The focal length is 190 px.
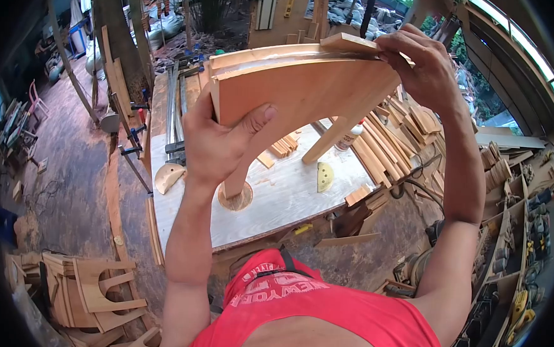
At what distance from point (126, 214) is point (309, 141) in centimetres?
162.1

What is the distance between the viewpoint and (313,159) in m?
0.682

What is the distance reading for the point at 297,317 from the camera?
20.4cm

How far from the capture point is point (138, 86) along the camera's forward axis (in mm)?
1576

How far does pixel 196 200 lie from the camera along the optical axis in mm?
220

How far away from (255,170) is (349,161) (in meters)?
0.391

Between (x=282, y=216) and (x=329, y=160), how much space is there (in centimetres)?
30.2

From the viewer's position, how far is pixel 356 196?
699 mm

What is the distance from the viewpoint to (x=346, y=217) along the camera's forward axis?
118.6 centimetres

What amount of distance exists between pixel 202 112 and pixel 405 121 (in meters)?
1.069

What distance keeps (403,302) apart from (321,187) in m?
0.524

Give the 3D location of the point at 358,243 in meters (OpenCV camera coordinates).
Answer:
(0.682, 0.593, 1.460)

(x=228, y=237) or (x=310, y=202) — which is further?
(x=310, y=202)

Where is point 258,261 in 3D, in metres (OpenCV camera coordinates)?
(-0.060, 0.278, 0.567)

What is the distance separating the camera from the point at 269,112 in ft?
0.653

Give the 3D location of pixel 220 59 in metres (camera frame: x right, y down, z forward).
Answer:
(-0.049, -0.097, 0.139)

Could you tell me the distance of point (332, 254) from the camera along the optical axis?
1415 mm

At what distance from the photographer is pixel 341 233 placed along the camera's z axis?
4.563 ft

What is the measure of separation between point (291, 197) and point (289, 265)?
0.804ft
